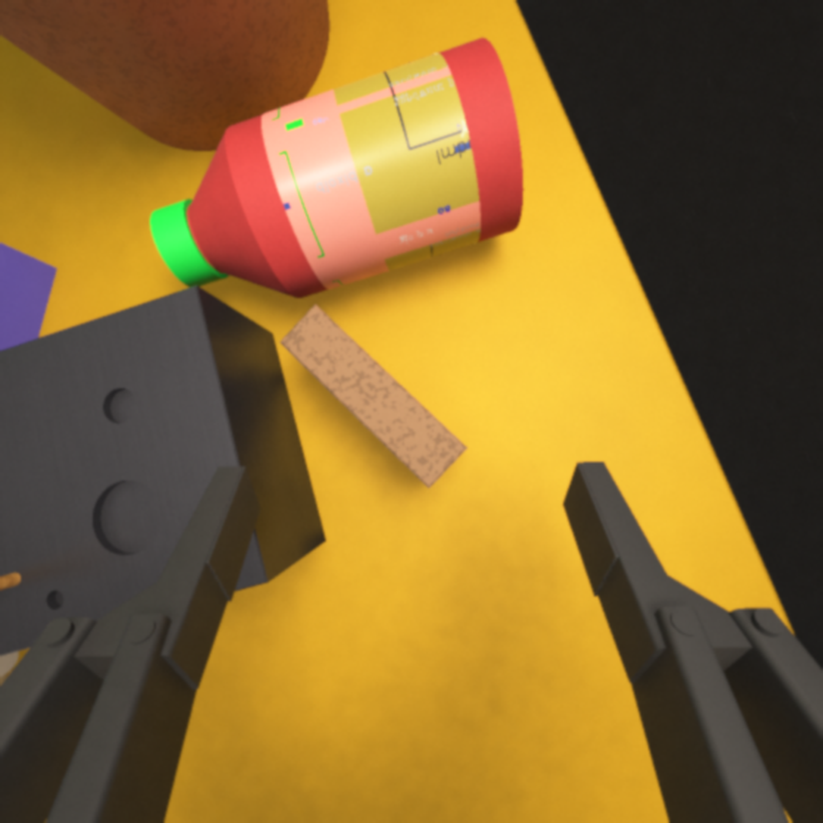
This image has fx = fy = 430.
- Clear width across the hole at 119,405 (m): 0.011
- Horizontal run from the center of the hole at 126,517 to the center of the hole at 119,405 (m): 0.035
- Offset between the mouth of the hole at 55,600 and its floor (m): 0.003
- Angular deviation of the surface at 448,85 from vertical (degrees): 87
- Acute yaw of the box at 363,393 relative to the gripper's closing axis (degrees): 45
